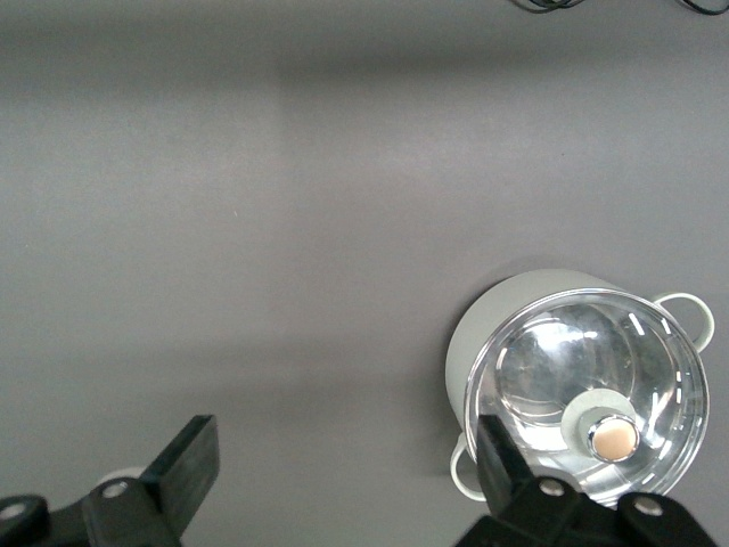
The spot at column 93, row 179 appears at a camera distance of 55 centimetres.
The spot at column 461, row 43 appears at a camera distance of 52 centimetres.
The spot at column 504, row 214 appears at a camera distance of 55 centimetres.
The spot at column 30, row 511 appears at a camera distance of 10 centimetres.
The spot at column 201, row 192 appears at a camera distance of 55 centimetres.
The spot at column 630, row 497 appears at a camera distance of 10 centimetres.
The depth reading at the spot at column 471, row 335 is 49 centimetres.
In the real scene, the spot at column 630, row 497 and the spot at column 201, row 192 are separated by 54 centimetres, point to point.
